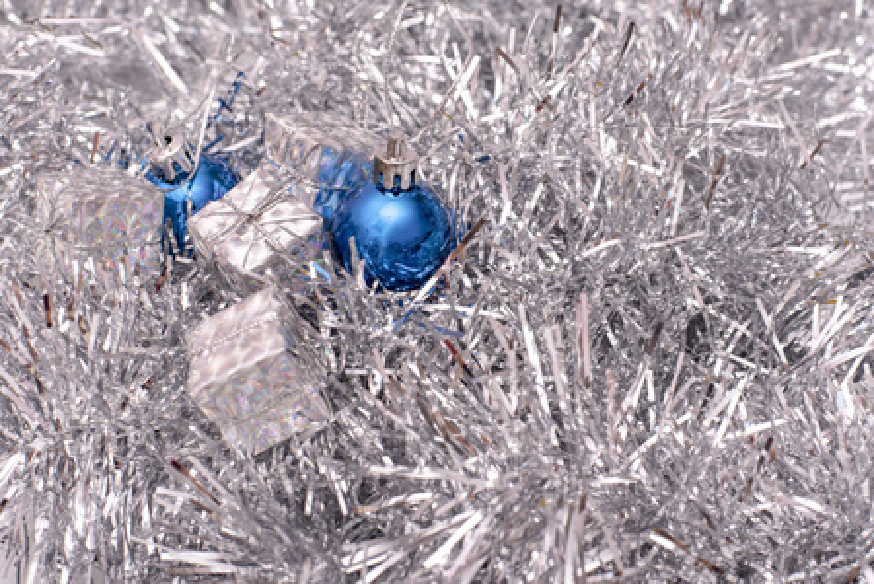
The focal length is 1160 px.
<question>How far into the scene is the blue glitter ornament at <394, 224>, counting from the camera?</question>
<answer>0.280 metres.</answer>
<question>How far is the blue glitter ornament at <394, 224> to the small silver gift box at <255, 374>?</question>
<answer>0.051 metres.</answer>
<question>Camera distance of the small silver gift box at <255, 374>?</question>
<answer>0.258 metres.</answer>
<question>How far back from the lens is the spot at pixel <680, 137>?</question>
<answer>0.311 metres.</answer>
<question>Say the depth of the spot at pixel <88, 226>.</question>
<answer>0.286 metres.</answer>
